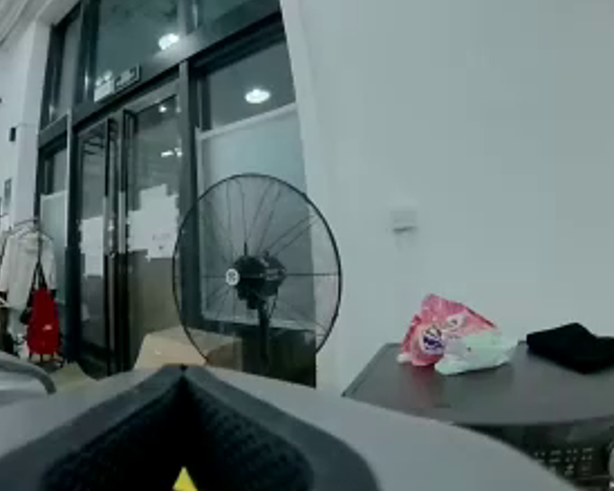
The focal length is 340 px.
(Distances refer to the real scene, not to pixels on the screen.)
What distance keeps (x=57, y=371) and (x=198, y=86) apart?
2.77 m

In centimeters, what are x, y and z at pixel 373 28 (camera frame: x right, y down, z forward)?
(34.0, -91.2, 135.3)

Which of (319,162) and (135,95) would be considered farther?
(135,95)

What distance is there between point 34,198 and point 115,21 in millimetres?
2366

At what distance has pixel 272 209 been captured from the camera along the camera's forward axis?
1.50 meters

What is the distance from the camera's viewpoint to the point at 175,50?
215.9 cm

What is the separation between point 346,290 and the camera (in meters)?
1.45

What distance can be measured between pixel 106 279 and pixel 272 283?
6.209 ft

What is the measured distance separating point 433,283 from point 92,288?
271.8 centimetres

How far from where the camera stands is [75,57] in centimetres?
297.1

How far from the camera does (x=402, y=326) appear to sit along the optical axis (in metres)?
1.36

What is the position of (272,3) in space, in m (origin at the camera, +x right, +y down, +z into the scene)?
(-0.121, -1.490, 1.824)

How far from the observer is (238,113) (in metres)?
2.14

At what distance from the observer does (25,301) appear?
2.33m

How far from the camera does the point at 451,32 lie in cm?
123.0

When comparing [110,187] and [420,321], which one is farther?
[110,187]

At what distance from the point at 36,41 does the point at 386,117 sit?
4.72 meters

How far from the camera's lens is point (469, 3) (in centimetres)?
119.0

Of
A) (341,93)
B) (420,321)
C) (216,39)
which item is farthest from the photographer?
(216,39)

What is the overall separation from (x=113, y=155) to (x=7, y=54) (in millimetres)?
3773

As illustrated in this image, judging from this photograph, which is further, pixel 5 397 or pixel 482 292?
pixel 482 292

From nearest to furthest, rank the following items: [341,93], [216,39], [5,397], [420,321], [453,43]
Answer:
[5,397] → [420,321] → [453,43] → [341,93] → [216,39]

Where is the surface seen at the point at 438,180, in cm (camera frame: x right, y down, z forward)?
(49.3, -22.9, 129.7)
